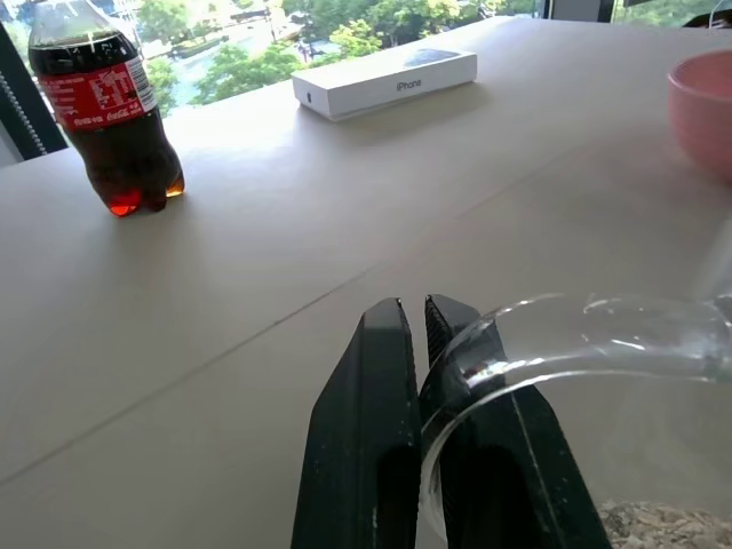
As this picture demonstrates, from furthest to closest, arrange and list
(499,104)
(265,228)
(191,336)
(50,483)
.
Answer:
(499,104) > (265,228) > (191,336) > (50,483)

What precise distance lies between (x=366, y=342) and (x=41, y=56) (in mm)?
300

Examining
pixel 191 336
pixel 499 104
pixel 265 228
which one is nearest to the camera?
pixel 191 336

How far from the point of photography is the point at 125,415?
0.186 metres

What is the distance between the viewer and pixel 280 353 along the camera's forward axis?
0.665 ft

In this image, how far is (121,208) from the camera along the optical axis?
321 mm

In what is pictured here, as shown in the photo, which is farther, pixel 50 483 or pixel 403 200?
pixel 403 200

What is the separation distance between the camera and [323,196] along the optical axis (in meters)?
0.323

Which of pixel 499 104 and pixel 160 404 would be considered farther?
pixel 499 104

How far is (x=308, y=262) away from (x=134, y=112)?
0.154m

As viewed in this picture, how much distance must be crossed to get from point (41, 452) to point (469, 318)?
18.5 cm

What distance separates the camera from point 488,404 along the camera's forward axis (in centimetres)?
6.6

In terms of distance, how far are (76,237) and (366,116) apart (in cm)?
27.2

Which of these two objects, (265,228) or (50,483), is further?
(265,228)

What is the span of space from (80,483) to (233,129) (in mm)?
378

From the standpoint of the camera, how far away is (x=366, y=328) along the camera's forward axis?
7.8cm

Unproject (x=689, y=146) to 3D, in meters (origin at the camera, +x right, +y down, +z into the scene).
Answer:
(0.187, -0.076, 0.285)

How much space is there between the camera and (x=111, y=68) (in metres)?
0.273

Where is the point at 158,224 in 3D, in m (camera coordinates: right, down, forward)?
(-0.155, -0.034, 0.323)

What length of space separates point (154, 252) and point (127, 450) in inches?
6.08

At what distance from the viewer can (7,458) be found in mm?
177

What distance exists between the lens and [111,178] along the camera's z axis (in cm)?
30.5

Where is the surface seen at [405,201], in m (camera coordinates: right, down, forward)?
(0.017, -0.046, 0.301)
